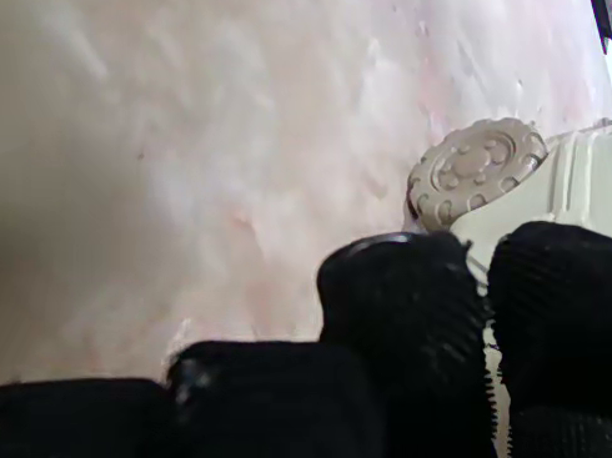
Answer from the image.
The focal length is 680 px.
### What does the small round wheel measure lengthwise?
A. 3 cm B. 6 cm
B.

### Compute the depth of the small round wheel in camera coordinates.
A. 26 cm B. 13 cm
A.

